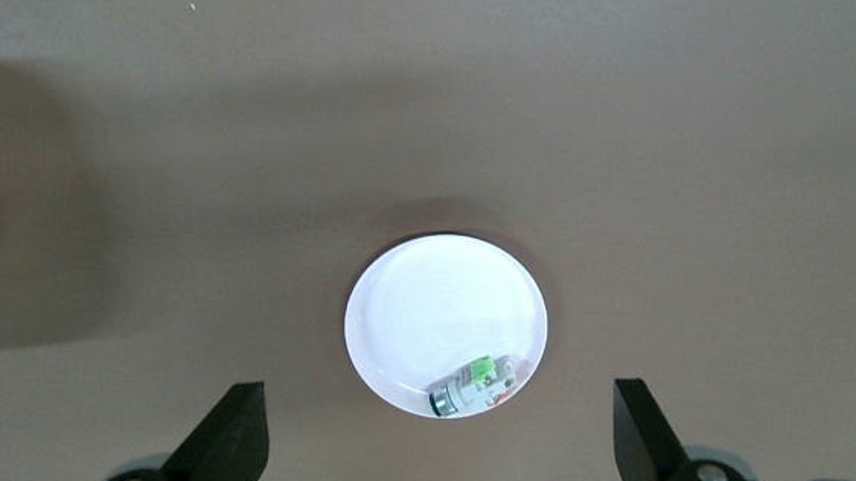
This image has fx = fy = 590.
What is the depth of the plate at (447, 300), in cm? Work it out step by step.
Real size ≈ 18.5 cm
Edges: (347, 350), (541, 295)
Apparent size = √((541 - 347)² + (350 - 295)²) = 202 px
Distance from the camera = focal length · real size / apparent size = 590 · 18.5 / 202 = 54.0 cm
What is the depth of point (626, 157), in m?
0.523
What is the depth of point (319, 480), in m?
0.592
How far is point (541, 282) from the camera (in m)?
0.549
